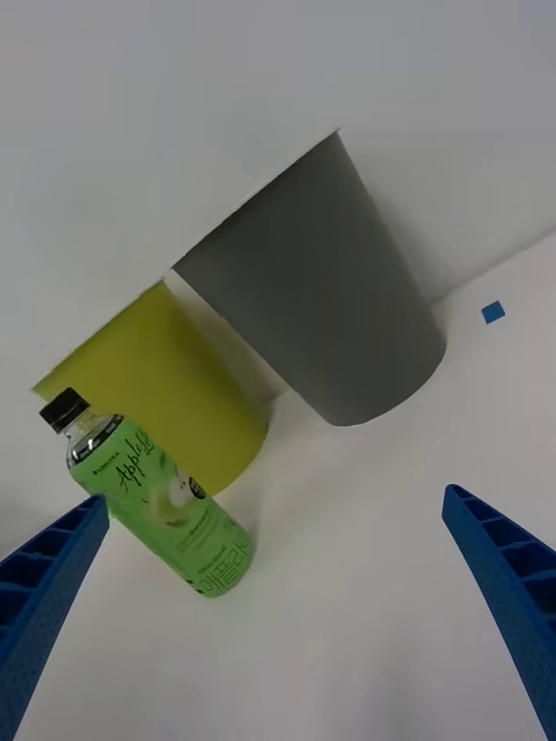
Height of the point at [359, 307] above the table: 10.2 centimeters
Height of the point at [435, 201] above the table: 10.4 centimeters
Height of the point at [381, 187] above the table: 15.2 centimeters
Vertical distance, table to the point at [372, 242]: 13.7 centimeters
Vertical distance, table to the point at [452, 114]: 16.9 centimeters
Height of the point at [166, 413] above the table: 11.5 centimeters
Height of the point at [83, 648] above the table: 0.0 centimeters
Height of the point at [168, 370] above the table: 14.9 centimeters
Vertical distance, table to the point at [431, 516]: 0.0 centimeters
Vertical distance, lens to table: 21.8 centimeters
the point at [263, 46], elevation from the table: 33.9 centimeters
